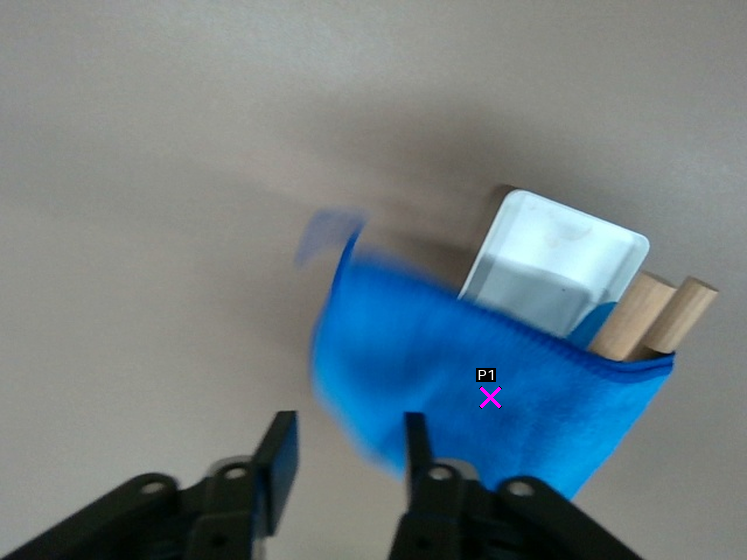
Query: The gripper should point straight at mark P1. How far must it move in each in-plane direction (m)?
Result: right by 0.064, then up by 0.005
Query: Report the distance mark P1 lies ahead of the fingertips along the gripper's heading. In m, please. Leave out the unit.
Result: 0.051
